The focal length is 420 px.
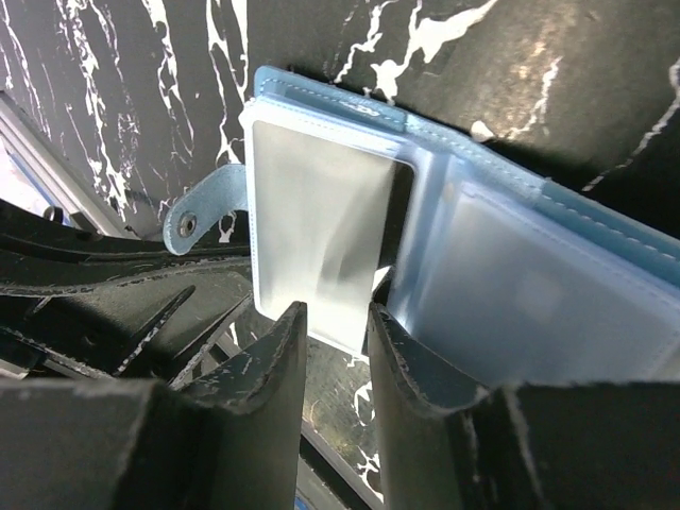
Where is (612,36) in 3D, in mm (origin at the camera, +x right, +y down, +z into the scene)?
(51, -43, 79)

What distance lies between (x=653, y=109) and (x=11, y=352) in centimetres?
20.5

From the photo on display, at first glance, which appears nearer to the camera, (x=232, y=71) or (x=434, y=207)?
(x=434, y=207)

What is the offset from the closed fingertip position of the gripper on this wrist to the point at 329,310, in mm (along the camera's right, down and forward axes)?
(-4, 0, 12)

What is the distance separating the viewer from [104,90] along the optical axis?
244mm

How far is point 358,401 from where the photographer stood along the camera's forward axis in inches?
7.72

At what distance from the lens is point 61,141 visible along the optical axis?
34.5 cm

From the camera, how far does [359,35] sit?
0.12m

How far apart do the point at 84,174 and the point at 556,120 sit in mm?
363

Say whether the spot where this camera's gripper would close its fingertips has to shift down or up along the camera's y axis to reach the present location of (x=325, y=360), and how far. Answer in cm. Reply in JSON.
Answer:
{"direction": "down", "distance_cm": 2.9}

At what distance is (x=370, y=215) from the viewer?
0.13m

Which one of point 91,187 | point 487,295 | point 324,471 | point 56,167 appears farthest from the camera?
point 56,167

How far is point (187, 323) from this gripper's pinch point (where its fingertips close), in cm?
7.7

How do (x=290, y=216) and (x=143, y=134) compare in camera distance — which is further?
(x=143, y=134)

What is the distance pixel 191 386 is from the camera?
3.04 inches

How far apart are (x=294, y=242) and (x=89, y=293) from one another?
0.293ft

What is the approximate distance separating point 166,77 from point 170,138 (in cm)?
3.2

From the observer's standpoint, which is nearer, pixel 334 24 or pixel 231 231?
pixel 334 24

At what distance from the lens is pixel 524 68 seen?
0.299 feet

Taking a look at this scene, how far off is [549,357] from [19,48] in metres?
0.41

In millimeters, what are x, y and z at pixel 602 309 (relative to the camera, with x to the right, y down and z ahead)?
(54, 11, 87)

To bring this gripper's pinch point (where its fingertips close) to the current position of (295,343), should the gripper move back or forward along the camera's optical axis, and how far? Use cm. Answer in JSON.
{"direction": "back", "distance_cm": 4.1}

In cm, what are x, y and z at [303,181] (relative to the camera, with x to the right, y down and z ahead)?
(-1.3, -2.5, 13.2)

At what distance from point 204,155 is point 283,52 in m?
0.08

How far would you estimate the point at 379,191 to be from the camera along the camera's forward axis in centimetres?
12.0

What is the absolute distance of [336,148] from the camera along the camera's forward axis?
119mm

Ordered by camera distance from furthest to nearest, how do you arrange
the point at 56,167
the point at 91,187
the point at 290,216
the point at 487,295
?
the point at 56,167
the point at 91,187
the point at 290,216
the point at 487,295
